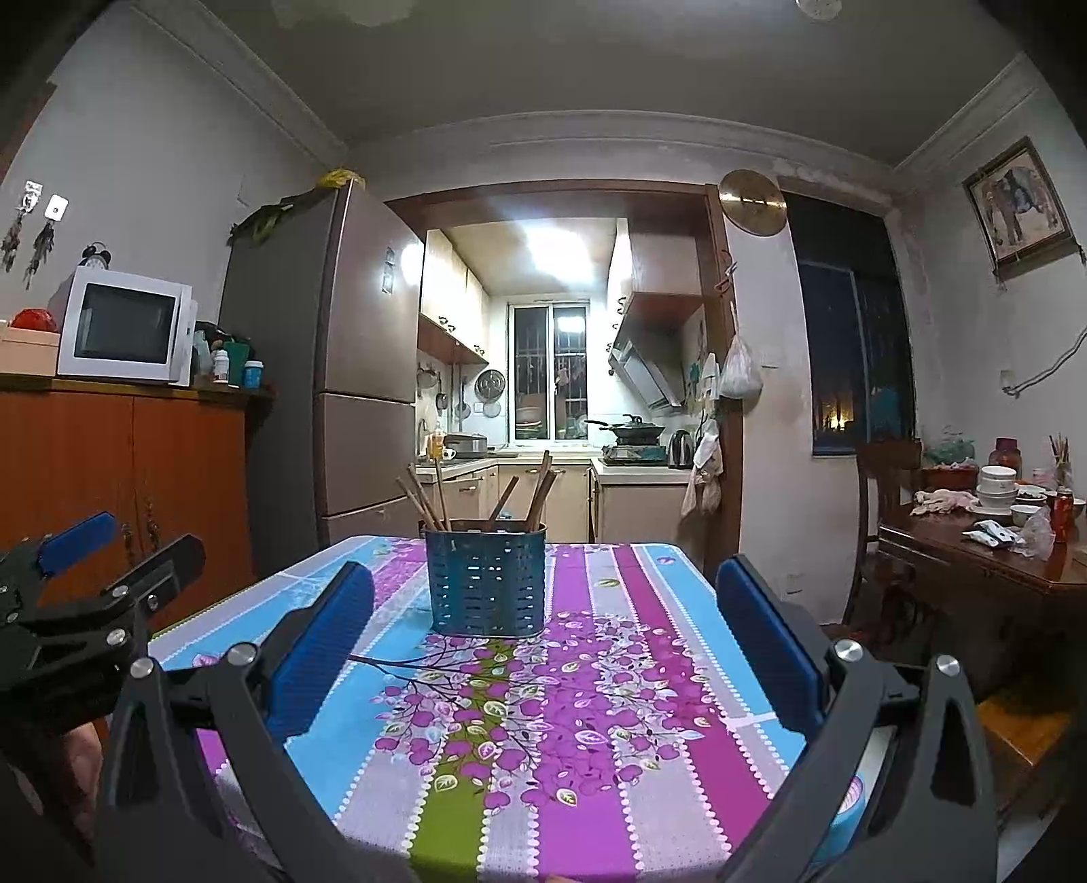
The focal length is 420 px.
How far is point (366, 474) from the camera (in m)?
1.237
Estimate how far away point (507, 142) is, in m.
1.601
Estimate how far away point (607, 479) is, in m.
1.896
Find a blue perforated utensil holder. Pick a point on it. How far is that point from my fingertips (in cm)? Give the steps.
Where the fingertips would meet: pixel (549, 564), depth ≈ 12.9 cm
Blue perforated utensil holder: pixel (484, 577), depth ≈ 48.0 cm
Ahead = object depth − fingertip depth = 48.0 − 12.9 = 35.1 cm
Right of the fingertips ≈ -7.4 cm
Down from the fingertips ≈ 11.7 cm
Distance = √(ahead² + right² + down²) = √(35.1² + (-7.4)² + 11.7²) = 37.7 cm
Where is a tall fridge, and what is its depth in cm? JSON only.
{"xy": [326, 305], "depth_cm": 102.7}
